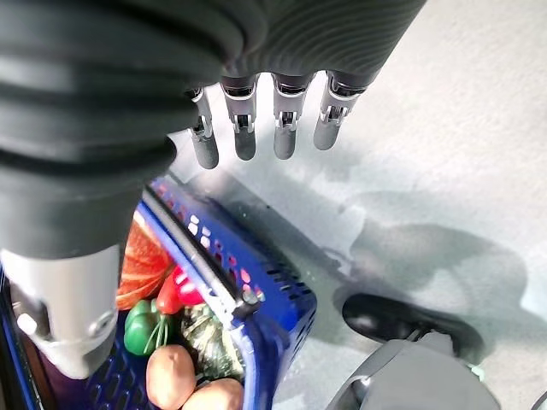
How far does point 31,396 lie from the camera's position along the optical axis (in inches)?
13.14

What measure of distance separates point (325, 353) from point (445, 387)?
35.4 centimetres

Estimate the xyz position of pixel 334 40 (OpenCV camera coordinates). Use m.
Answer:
(0.021, -0.049, 0.075)

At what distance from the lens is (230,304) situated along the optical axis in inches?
8.05

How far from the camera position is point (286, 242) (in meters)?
0.61

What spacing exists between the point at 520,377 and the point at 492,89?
482mm

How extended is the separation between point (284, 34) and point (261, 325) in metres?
0.20

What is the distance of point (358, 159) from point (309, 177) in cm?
10.6

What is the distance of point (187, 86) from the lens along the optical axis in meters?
0.06

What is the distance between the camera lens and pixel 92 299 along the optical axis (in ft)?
0.21

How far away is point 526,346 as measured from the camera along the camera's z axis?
0.42 meters

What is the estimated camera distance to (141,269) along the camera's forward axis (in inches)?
16.56

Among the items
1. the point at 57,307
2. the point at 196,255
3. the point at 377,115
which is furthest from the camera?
the point at 377,115

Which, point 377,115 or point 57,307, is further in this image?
point 377,115

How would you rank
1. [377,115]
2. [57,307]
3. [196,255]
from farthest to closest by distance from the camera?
1. [377,115]
2. [196,255]
3. [57,307]

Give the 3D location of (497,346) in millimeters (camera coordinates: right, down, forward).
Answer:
(388, 211, 441)

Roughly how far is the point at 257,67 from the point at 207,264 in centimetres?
17.4

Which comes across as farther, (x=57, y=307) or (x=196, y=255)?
(x=196, y=255)

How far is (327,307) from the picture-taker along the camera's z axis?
1.833 ft

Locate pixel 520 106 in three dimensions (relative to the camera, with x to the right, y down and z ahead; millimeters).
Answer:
(444, -191, 457)

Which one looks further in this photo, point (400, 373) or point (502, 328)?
point (502, 328)

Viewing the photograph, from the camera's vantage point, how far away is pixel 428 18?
529mm

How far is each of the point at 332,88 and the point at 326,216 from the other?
0.46 metres
